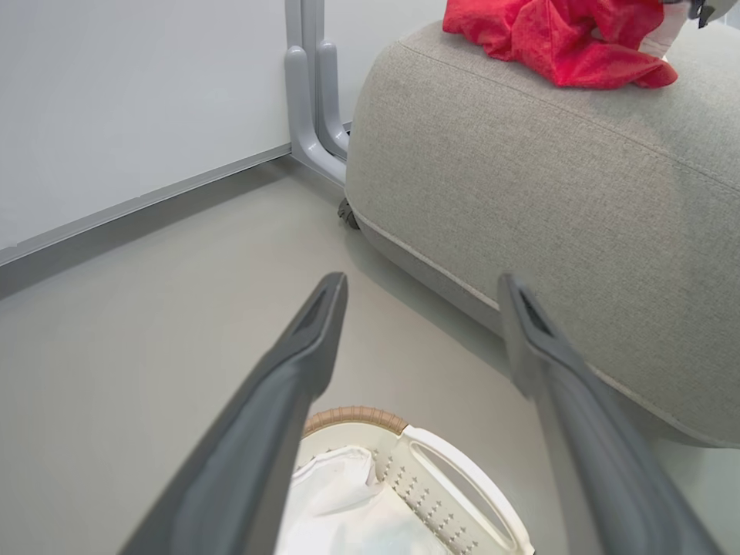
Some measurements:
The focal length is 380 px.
[request] Tell me the distance from the viewpoint to the white wall panel near column 72, row 116. Use cm. Roughly is fine.
[reply] Approx. 44 cm.
[request] Depth difference? the spot at column 32, row 492 vs. the seat near column 650, row 216. Use cm. Roughly is fine.
[reply] Approx. 9 cm.
[request] What's the depth to the spot at column 405, row 433, in cm? Roughly is fine.
[reply] Approx. 28 cm.
[request] Is the grey stand leg near column 299, row 103 in front of the spot at column 462, row 325, as seen from the camera? Yes or no?
[reply] No.
[request] How far are the grey stand leg near column 299, row 103 and the spot at column 422, row 412 from each other, in cm? Roughly is fine.
[reply] Approx. 52 cm.
[request] Which of the spot at column 422, row 412 and the spot at column 352, row 440 is at the greater distance from the camera?
[reply] The spot at column 422, row 412.
[request] How far apart are the seat near column 650, row 216 and the white wall panel near column 72, row 116 in real space, point to point, in cm? Roughly is fine.
[reply] Approx. 60 cm.
[request] How far away does the spot at column 724, row 431 sit from the point where this was shot, in cm? Roughly is fine.
[reply] Approx. 32 cm.
